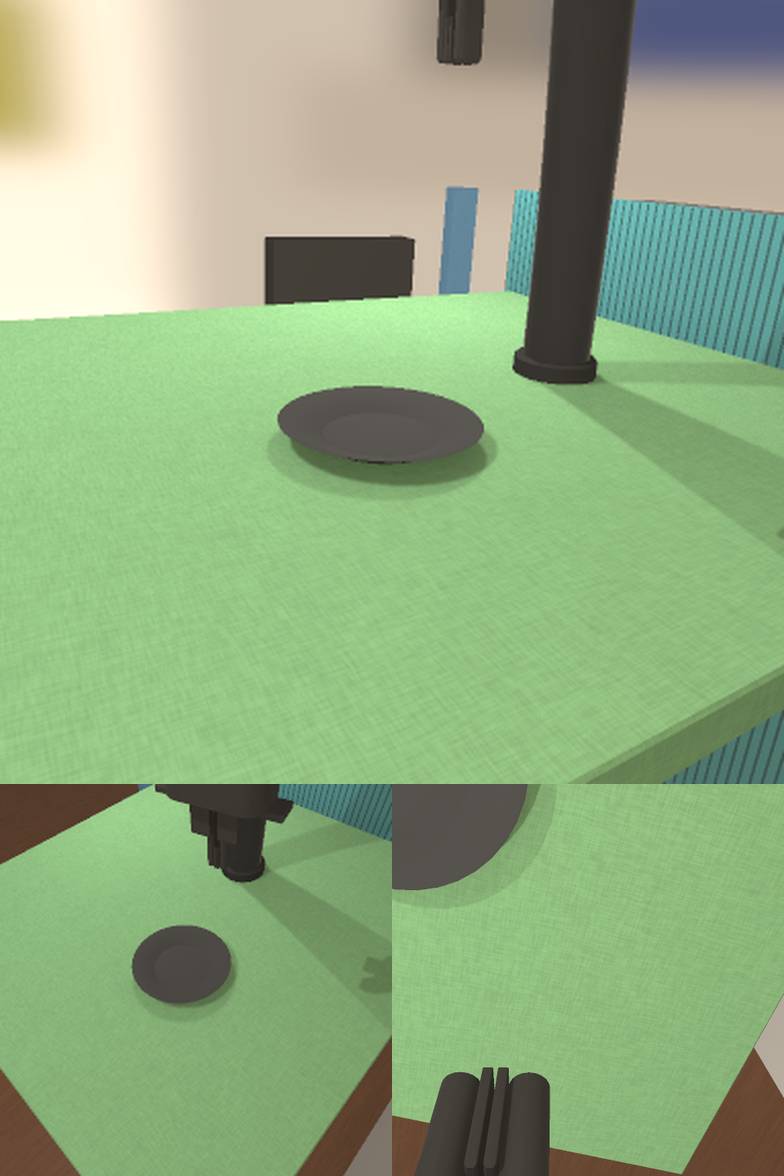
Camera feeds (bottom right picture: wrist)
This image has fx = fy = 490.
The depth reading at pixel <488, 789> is 11.9 in.
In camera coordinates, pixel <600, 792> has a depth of 12.4 in.
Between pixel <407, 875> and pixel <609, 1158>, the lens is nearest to pixel <407, 875>.
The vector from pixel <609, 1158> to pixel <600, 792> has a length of 13.0 in.
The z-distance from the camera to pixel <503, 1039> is 15.8 in.
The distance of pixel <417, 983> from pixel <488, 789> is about 6.2 in.
